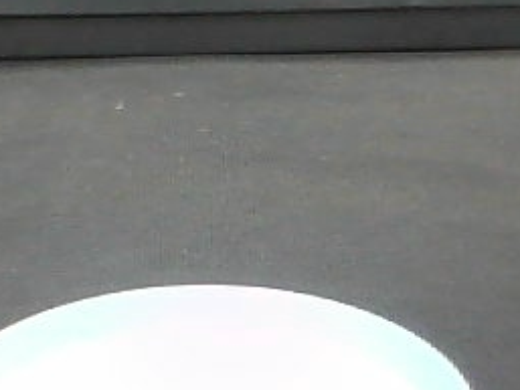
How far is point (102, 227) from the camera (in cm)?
55.4
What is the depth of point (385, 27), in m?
1.00
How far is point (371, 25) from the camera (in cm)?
100.0
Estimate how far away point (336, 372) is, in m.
0.39
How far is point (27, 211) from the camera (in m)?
0.58
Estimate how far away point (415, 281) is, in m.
0.48
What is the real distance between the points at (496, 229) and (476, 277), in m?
0.08
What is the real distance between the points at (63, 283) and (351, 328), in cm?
15.6
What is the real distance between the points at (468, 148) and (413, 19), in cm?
35.6
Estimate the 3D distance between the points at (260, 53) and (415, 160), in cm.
38.2
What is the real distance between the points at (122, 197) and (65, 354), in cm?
22.6
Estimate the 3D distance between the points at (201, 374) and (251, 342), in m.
0.04
